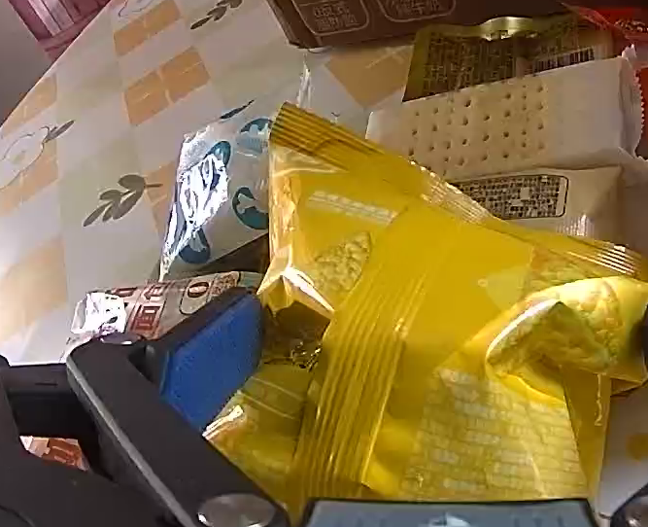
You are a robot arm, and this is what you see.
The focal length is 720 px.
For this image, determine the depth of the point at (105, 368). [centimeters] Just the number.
9

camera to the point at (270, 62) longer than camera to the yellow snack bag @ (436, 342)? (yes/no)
Yes

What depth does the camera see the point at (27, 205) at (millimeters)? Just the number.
407

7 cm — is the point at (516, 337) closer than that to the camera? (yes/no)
No

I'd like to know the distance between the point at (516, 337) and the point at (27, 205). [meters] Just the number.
0.36

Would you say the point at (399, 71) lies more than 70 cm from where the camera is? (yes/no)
No

